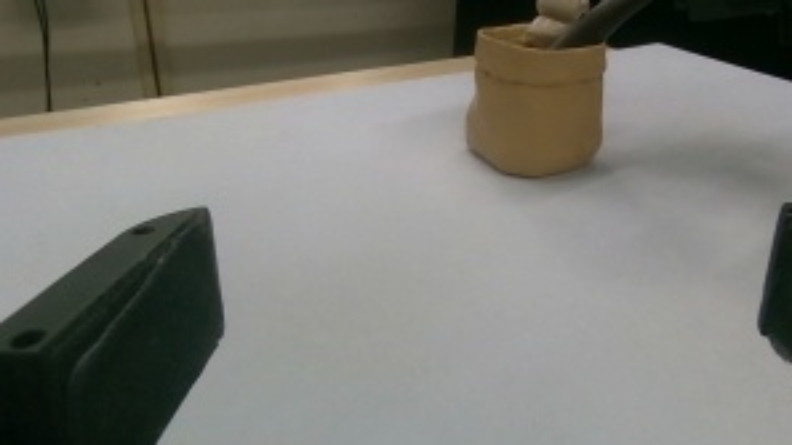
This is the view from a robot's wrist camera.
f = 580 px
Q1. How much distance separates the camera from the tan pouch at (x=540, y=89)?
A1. Estimated at 318 millimeters.

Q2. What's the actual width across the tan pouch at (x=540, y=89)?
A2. 74 millimeters

